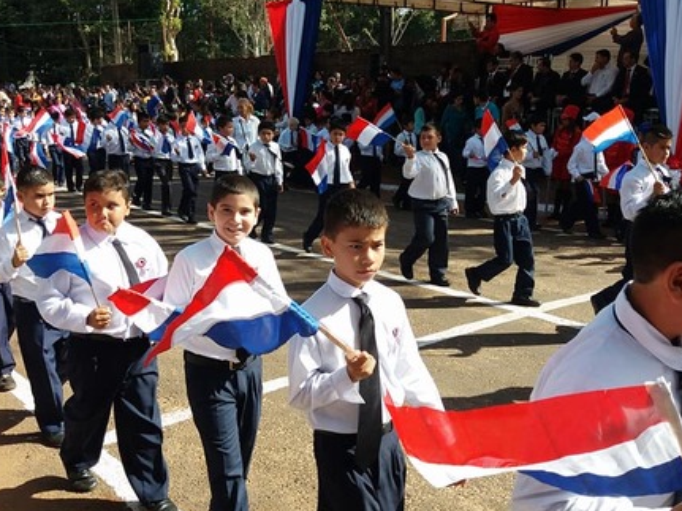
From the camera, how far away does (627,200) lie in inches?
270

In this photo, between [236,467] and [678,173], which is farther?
[678,173]

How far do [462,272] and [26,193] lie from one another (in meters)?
5.82

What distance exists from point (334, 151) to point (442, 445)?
31.5ft

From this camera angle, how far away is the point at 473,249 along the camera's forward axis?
11037mm

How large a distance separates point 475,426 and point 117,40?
47.3 meters

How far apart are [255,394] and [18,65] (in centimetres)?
5418

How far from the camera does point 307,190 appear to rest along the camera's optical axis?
719 inches

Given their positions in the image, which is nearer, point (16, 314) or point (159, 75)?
point (16, 314)

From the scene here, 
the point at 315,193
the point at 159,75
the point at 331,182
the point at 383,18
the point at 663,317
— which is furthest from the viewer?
the point at 159,75

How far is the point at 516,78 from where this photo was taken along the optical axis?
668 inches

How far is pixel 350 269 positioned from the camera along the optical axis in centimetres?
299

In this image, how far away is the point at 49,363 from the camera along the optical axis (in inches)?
194

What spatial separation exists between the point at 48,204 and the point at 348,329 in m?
3.06

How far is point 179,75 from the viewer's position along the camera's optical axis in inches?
1381

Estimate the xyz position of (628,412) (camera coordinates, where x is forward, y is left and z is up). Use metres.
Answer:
(1.75, -0.65, -0.35)

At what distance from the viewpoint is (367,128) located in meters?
11.2

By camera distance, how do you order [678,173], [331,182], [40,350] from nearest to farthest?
1. [40,350]
2. [678,173]
3. [331,182]

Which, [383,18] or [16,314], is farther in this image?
[383,18]

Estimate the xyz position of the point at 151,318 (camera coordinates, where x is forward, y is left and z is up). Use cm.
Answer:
(365, 91, -30)

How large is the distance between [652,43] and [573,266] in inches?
127

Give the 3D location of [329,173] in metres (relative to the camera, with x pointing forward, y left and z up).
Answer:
(11.44, 0.17, 1.22)

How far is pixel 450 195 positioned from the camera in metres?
9.12
